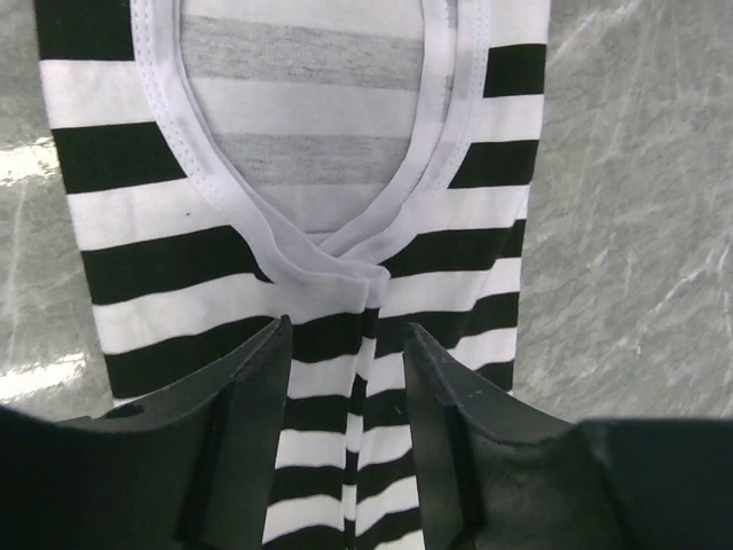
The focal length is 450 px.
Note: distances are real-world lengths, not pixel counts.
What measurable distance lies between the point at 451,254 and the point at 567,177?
3.30 inches

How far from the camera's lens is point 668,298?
0.969 feet

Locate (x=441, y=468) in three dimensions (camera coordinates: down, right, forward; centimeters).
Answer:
(3.5, 1.4, 8.1)

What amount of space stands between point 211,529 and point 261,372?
37 millimetres

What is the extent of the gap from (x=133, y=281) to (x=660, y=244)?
11.59 inches

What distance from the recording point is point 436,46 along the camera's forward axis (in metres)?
0.19

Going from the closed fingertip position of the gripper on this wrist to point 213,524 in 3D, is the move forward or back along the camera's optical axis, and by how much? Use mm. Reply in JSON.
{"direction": "back", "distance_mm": 71}

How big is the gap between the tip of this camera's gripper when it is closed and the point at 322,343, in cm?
3.6

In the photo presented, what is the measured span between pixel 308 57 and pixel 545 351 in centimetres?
20.2

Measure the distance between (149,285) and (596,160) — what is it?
8.98 inches

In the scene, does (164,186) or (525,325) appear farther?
(525,325)

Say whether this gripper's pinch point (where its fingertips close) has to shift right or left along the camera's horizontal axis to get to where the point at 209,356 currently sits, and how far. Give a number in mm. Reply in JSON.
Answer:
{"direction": "left", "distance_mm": 55}

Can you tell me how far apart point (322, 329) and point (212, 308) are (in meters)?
0.04

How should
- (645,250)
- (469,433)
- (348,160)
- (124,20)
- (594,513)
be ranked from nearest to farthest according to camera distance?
(594,513)
(469,433)
(124,20)
(348,160)
(645,250)

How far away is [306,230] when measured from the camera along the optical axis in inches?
7.35

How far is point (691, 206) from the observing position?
0.28m

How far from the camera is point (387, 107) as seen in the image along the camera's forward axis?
187 millimetres

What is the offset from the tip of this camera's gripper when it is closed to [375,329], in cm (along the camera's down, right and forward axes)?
(0.3, 1.0, 3.5)

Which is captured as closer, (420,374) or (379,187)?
(420,374)

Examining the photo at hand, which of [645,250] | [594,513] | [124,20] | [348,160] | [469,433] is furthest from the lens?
[645,250]

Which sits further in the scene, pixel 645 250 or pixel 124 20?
pixel 645 250

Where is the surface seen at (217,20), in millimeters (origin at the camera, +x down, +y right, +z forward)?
(-90, -52, 155)

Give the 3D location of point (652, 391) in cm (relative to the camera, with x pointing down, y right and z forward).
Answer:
(8.0, 20.4, 31.4)

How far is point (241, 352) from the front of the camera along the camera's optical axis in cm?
11.1

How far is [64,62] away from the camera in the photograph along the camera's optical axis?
0.14 meters

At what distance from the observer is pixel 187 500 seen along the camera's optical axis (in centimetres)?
6.7

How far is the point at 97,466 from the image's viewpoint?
4.9 cm
